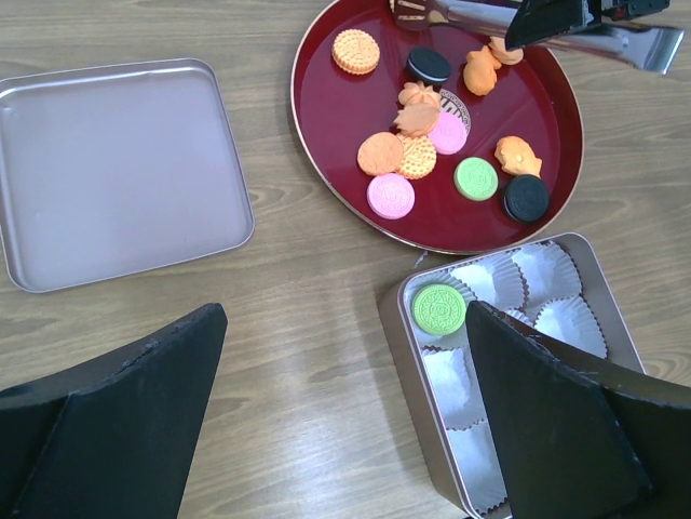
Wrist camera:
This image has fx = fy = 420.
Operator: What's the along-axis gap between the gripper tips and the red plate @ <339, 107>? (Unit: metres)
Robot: approximately 0.291 m
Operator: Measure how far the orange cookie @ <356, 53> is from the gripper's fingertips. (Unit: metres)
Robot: approximately 0.344 m
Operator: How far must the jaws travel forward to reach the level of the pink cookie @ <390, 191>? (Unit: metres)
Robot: approximately 0.213 m
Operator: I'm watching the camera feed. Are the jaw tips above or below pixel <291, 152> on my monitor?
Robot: below
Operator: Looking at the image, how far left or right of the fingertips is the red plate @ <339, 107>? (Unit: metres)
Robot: left: 0.006 m
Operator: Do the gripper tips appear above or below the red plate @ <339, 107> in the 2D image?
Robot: below
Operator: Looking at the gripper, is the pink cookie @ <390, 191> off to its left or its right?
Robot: right
